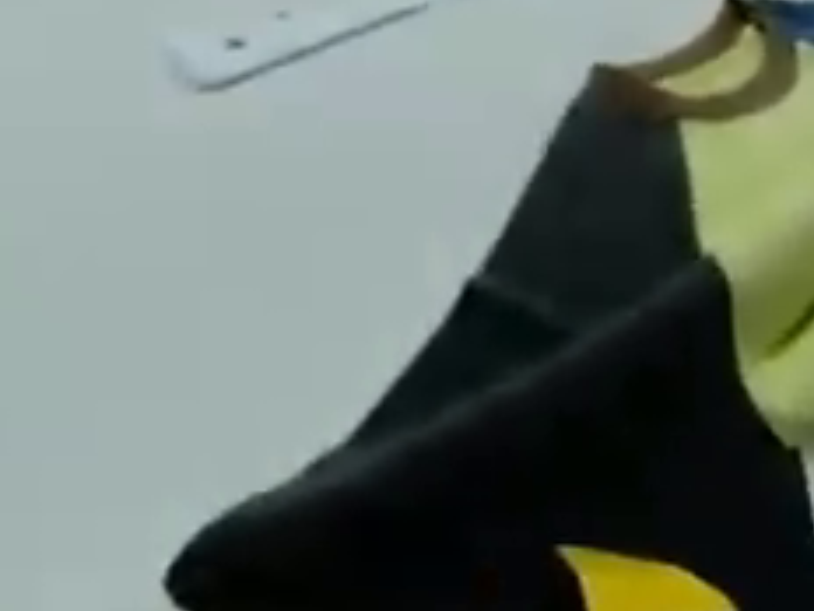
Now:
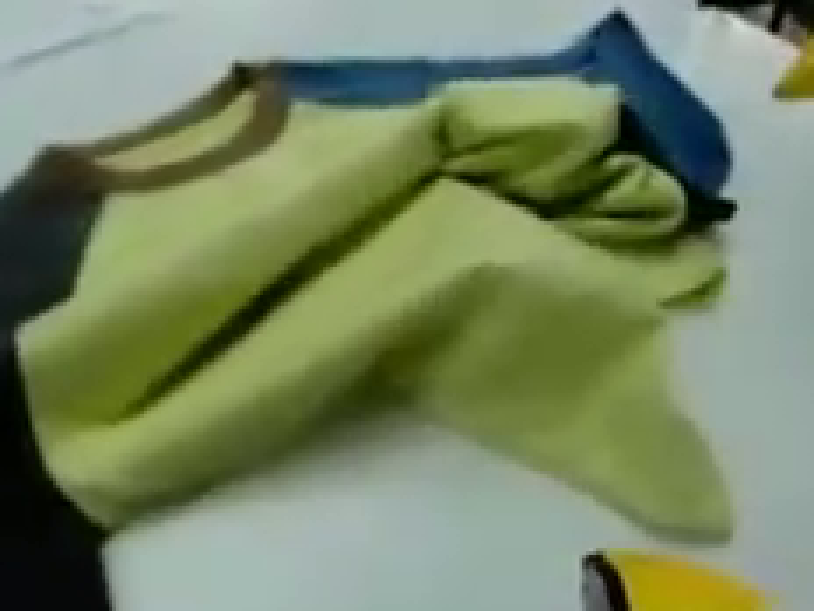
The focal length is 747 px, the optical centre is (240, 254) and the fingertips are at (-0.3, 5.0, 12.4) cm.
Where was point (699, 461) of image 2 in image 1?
out of view
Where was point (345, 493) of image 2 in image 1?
out of view
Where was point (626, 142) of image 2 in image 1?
out of view
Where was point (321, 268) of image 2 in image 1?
out of view
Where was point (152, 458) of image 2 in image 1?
out of view
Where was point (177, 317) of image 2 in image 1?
out of view
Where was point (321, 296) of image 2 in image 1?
out of view
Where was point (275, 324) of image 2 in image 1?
out of view
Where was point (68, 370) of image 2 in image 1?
[756, 302]
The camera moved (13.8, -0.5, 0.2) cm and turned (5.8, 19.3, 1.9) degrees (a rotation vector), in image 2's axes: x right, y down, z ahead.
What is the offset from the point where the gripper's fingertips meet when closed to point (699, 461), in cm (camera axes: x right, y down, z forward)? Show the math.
Match in image 1: out of view, so can't triangulate
Depth ≈ 20.6 cm
Right of the camera ≈ 15.2 cm
Down from the camera ≈ 6.9 cm
From the fingertips = (right, down, depth) - fingertips = (15.2, 6.9, 20.6) - (-0.3, 5.0, 12.4) = (15.5, 1.9, 8.2) cm
Would closing now pinch that exact spot? no
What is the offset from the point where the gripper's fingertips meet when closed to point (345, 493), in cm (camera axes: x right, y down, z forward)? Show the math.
Match in image 1: out of view, so can't triangulate
Depth ≈ 21.5 cm
Right of the camera ≈ 3.2 cm
Down from the camera ≈ 7.2 cm
From the fingertips = (right, down, depth) - fingertips = (3.2, 7.2, 21.5) - (-0.3, 5.0, 12.4) = (3.5, 2.2, 9.1) cm
Would closing now pinch that exact spot? no
